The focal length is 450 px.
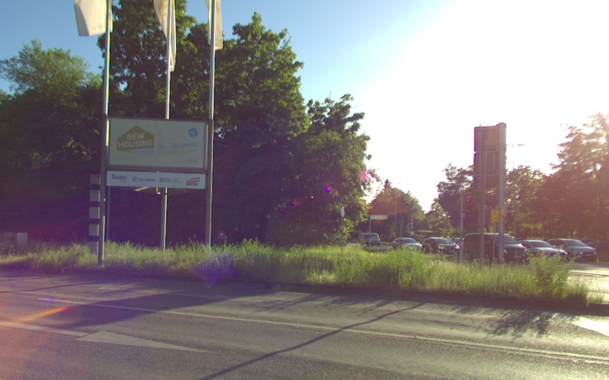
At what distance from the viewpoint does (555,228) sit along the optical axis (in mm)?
85508

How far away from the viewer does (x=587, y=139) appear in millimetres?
76380

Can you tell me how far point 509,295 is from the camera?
9.14 metres

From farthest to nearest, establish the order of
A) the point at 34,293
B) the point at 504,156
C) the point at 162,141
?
the point at 504,156
the point at 162,141
the point at 34,293

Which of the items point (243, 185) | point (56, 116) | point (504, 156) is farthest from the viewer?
point (56, 116)

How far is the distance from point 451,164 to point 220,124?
159 ft

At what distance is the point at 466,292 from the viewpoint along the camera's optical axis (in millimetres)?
9270

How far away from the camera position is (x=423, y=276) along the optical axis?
10365mm

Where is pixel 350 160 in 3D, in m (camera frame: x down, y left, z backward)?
(-2.09, -3.31, -34.03)

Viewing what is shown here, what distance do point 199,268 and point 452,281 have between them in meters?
5.90

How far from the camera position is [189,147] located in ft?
45.4

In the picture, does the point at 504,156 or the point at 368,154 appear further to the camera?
the point at 368,154

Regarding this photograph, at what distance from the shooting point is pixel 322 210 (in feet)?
106

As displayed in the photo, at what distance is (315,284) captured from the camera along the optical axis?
10117mm

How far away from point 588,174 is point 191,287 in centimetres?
7774

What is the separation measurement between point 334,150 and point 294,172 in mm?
3511

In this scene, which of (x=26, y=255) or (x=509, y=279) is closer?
(x=509, y=279)

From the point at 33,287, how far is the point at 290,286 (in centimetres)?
598

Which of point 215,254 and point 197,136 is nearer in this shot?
point 215,254

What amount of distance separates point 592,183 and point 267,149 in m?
59.0

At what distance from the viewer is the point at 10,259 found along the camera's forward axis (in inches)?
539

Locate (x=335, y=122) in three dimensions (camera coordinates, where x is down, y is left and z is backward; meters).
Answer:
(-5.62, -2.54, -40.11)

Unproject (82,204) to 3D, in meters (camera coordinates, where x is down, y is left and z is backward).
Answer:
(1.08, 17.63, -34.22)
